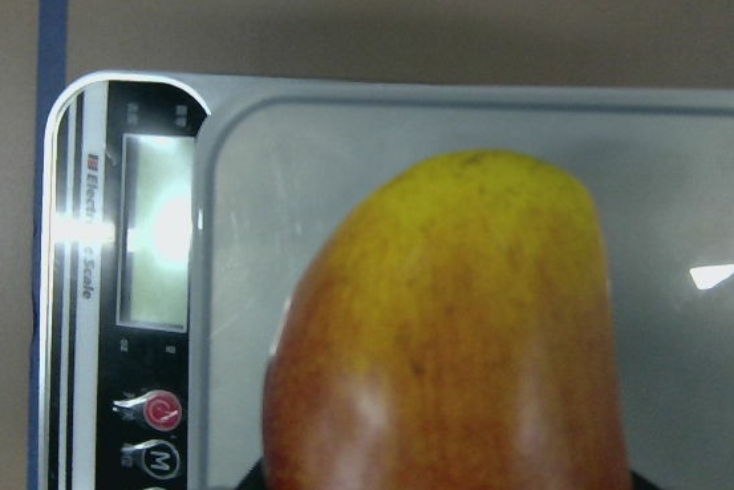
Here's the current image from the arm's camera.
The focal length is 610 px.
Before grasping the scale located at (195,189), what lateral and vertical alignment move is needed? Aligning the claw with the scale in the gripper's own frame takes 6.1 cm to the left and 6.5 cm up.
The scale — how far ahead of the fingertips along the approach axis? Only counting the approach direction, the scale is forward of the fingertip plane by 0.9 cm.
